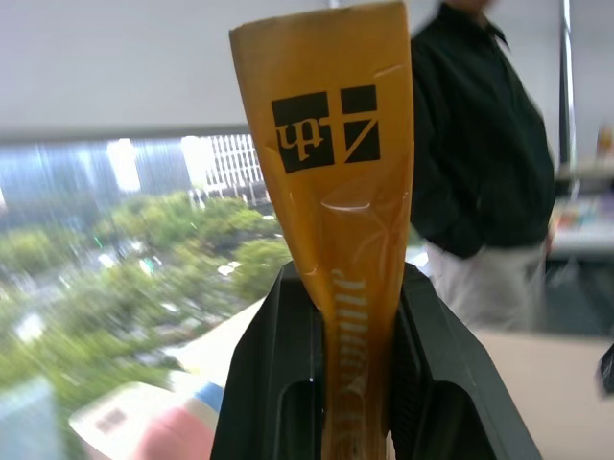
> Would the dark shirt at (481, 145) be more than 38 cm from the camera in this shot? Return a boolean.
True
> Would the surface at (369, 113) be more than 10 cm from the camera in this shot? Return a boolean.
False
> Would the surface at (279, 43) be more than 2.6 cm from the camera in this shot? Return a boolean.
True
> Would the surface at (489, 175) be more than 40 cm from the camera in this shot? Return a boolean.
True
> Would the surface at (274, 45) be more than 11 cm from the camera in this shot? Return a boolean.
False
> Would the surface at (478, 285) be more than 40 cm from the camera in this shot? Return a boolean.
True
